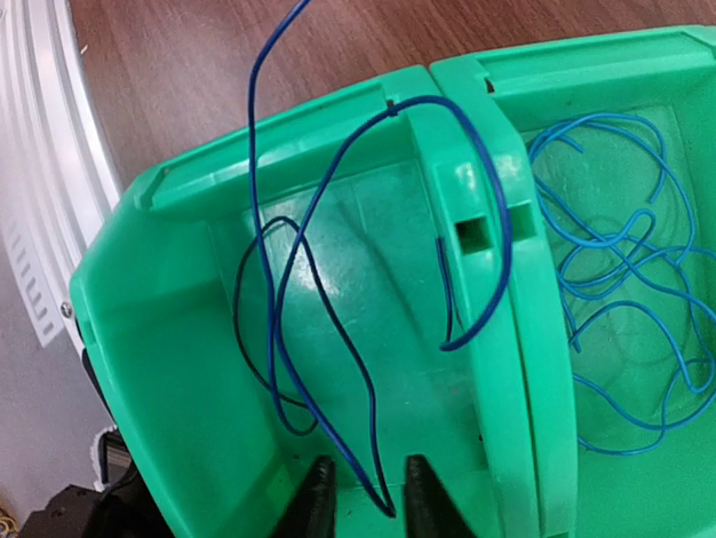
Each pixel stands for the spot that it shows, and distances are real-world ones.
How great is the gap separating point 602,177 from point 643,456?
11.9cm

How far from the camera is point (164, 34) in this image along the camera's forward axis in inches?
6.40

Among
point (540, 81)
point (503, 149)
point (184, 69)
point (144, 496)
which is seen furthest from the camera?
point (184, 69)

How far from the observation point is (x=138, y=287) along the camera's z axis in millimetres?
118

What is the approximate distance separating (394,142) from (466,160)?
58 millimetres

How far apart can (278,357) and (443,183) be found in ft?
0.403

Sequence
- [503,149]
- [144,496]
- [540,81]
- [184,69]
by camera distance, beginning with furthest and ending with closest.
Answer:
[184,69] > [144,496] > [540,81] > [503,149]

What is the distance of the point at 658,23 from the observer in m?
0.120

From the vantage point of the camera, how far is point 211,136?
16.5 cm

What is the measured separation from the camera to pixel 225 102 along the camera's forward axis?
0.161 meters

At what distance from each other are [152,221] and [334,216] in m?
0.072

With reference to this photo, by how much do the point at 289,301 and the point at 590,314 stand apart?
0.129m

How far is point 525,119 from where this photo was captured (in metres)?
0.122

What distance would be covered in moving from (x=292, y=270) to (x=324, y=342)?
34 mm

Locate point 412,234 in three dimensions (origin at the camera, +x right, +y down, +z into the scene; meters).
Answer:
(0.022, -0.014, 0.153)

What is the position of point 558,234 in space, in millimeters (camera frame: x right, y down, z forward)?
(78, -14, 137)

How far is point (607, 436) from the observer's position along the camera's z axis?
0.140 m

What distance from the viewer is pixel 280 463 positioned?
0.577ft

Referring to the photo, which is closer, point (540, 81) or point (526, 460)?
point (526, 460)

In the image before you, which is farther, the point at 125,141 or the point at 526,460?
the point at 125,141

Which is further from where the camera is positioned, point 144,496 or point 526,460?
point 144,496

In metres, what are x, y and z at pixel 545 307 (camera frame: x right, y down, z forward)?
(0.038, 0.008, 0.073)

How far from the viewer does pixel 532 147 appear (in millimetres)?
135
